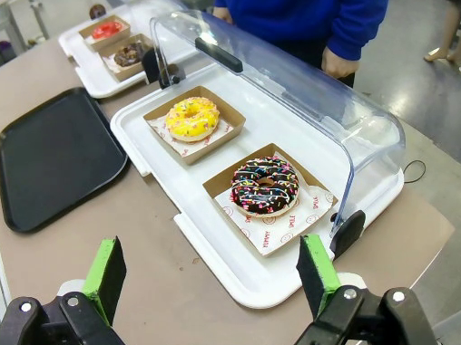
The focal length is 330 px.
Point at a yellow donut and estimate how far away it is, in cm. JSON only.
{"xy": [193, 118], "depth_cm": 55.5}
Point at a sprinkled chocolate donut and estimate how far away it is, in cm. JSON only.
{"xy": [264, 184], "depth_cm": 44.1}
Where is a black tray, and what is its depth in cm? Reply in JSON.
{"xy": [59, 154], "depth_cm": 58.2}
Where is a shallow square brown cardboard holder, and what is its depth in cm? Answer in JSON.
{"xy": [230, 115], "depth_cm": 56.3}
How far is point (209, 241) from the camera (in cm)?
42.6
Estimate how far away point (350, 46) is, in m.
0.674
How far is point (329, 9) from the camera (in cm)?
63.2
